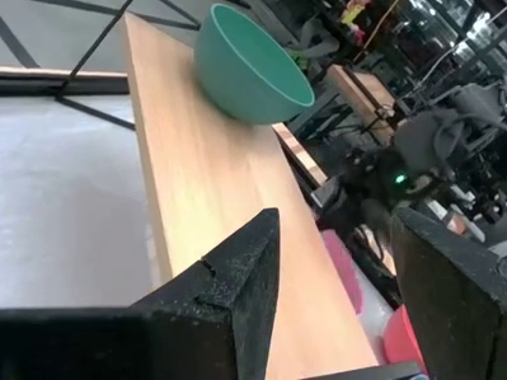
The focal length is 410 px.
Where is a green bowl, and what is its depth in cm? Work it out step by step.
Location: (253, 83)
Edges: (201, 29), (290, 118)
Apparent size = √((290 − 201)² + (118 − 29)²) = 126 px
Real size ≈ 12.9 cm
Distance = focal length × real size ÷ apparent size = 410 × 12.9 ÷ 126 = 42.0 cm
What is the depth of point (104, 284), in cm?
38.6
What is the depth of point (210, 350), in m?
0.050
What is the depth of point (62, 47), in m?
1.810
